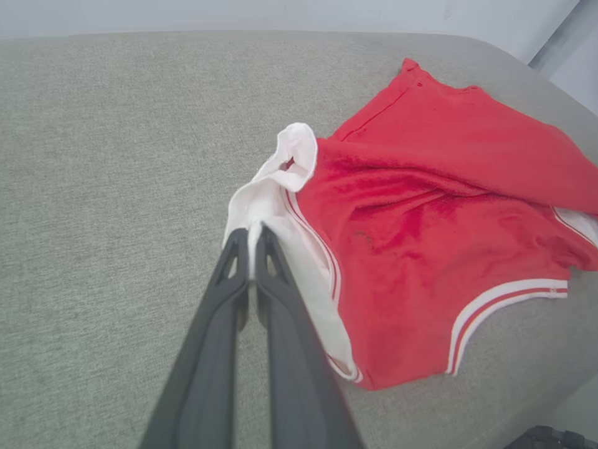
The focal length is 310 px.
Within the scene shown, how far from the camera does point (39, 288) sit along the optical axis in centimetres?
15.6

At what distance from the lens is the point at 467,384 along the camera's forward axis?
0.675ft

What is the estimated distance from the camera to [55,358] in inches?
5.65

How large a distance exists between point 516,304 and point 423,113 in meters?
0.20

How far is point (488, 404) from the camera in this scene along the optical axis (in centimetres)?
20.6

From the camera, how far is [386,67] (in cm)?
39.2

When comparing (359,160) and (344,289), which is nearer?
(344,289)

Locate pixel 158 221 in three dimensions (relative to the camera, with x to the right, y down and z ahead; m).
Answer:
(-0.094, -0.002, 0.195)

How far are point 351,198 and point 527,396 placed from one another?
0.18 m

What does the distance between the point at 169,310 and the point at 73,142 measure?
6.06 inches

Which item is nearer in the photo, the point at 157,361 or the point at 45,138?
the point at 157,361

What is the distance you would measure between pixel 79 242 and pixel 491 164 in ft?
1.08

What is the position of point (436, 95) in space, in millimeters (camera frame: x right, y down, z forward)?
(156, -146, 356)

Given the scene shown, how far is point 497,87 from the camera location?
436 millimetres

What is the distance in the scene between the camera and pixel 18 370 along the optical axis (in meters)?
0.14

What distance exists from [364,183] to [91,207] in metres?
0.20

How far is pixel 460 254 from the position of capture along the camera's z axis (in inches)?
9.42

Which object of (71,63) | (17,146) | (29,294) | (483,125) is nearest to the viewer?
(29,294)

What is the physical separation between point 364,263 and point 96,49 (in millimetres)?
346

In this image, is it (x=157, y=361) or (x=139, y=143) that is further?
(x=139, y=143)

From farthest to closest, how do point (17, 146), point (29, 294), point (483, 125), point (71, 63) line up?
point (483, 125)
point (71, 63)
point (17, 146)
point (29, 294)

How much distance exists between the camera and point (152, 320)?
0.543ft

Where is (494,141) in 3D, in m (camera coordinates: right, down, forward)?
(0.193, -0.082, 0.316)
